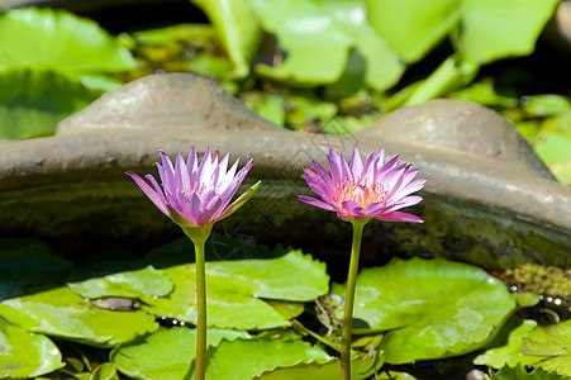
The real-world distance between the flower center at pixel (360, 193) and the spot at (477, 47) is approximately 85 cm.
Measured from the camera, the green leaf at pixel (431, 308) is 132 cm away.
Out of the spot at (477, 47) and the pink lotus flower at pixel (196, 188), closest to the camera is the pink lotus flower at pixel (196, 188).
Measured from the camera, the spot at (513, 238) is 134 cm away.
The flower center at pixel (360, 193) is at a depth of 101 cm.
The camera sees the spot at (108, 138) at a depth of 131 cm.
